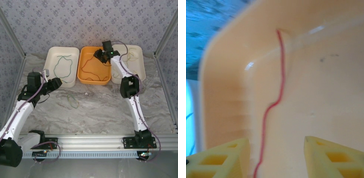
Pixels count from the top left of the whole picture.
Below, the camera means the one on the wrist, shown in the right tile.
> How far to the left or right of where the gripper is pointing is the orange tray at 341,92? No need to be exact. Use a full sentence.
Taken left-right from the claw, the orange tray at 341,92 is located 0.06 metres to the right.
> How far off is the orange tray at 341,92 from whoever took this picture? No need to be exact. Use a full sentence.
The z-distance from the camera to the orange tray at 341,92 is 0.14 metres.
